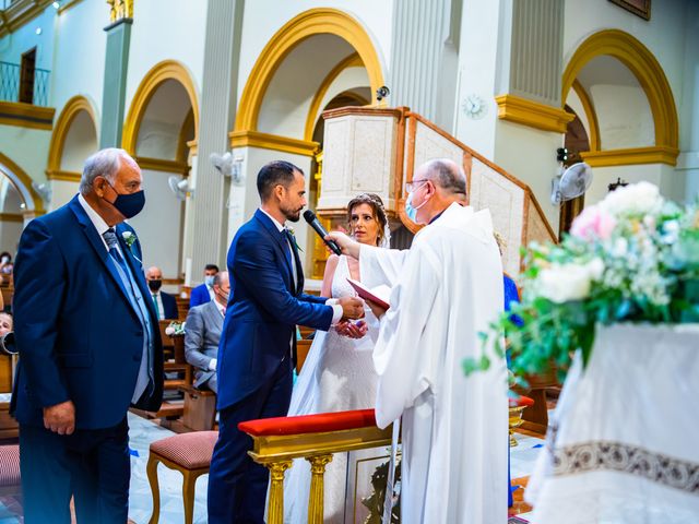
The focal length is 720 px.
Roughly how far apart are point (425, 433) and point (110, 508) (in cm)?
118

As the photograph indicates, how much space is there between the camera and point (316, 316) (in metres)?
3.09

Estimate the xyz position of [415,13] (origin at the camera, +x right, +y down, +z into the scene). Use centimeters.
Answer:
(78, -293, 855)

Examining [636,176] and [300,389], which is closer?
[300,389]

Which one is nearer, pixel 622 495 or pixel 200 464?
pixel 622 495

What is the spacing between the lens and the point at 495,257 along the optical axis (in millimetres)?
2750

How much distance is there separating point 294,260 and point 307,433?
103cm

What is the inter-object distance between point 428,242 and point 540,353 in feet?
4.16

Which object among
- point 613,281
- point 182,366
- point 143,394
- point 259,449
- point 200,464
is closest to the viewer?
point 613,281

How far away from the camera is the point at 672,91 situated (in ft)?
35.3

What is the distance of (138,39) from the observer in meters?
14.5

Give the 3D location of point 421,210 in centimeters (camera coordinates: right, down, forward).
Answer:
(29, -21, 290)

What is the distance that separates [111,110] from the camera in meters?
15.2

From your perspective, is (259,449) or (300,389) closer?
(259,449)

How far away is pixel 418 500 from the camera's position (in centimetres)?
254

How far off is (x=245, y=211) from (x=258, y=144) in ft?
3.47

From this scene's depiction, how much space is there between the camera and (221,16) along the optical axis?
11.8m

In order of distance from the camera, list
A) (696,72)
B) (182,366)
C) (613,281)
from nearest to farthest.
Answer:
1. (613,281)
2. (182,366)
3. (696,72)

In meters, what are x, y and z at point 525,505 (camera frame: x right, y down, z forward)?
(1.03, 1.42, 4.21)

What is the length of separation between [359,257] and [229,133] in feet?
27.9

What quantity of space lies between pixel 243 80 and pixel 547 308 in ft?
35.4

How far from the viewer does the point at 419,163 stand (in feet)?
24.3

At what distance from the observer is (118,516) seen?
8.78 feet
